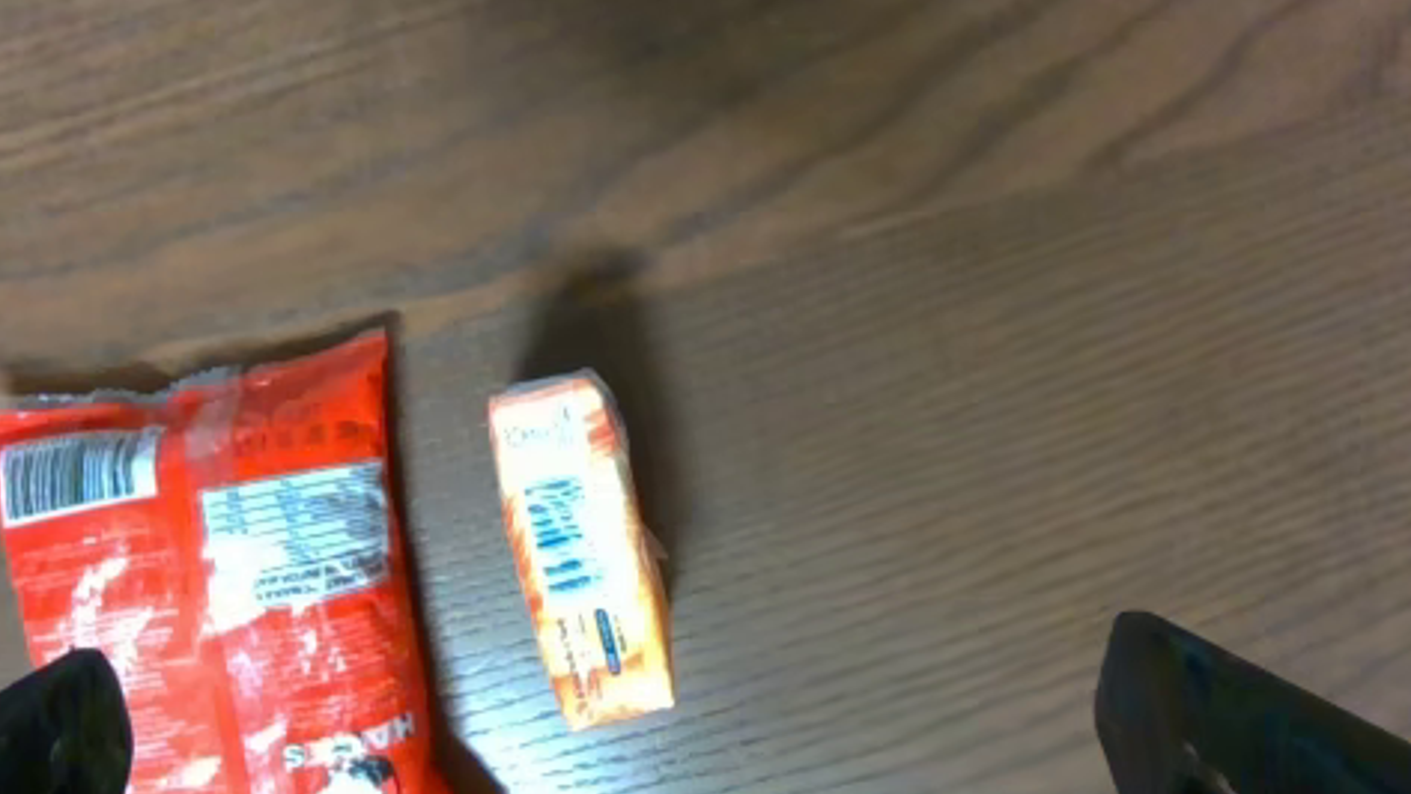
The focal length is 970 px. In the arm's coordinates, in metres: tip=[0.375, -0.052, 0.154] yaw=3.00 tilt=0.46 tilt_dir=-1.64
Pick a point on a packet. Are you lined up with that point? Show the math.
Packet: at (574, 526)
Going straight down, the gripper lands at: (608, 542)
Error right in the picture ≈ -0.008 m
Error up in the picture ≈ 0.004 m
Picture right, in the arm's axes = (cos(yaw), sin(yaw)) = (cos(3.00), sin(3.00)) = (-0.990, 0.141)
Picture up, in the arm's axes = (-sin(yaw), cos(yaw)) = (-0.141, -0.990)
Move = error right × picture right + error up × picture up = -0.008 × (-0.990, 0.141) + 0.004 × (-0.141, -0.990) = (0.007, -0.005) m
Goal = tip + move = (0.375, -0.052) + (0.007, -0.005) = (0.382, -0.057) m
Length of the move = √(0.007² + (-0.005)²) = 0.009 m
Lined up (within 0.02 m)? 0.009 < 0.02, so yes
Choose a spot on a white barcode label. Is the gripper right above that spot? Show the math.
White barcode label: at (70, 473)
Going straight down, the gripper lands at: (608, 542)
Error right in the picture ≈ -0.132 m
Error up in the picture ≈ 0.012 m
Picture right, in the arm's axes = (cos(yaw), sin(yaw)) = (cos(3.00), sin(3.00)) = (-0.990, 0.141)
Picture up, in the arm's axes = (-sin(yaw), cos(yaw)) = (-0.141, -0.990)
Move = error right × picture right + error up × picture up = -0.132 × (-0.990, 0.141) + 0.012 × (-0.141, -0.990) = (0.129, -0.030) m
Goal = tip + move = (0.375, -0.052) + (0.129, -0.030) = (0.504, -0.082) m
Length of the move = √(0.129² + (-0.030)²) = 0.132 m
Lined up (within 0.02 m)? 0.132 ≥ 0.02, so no
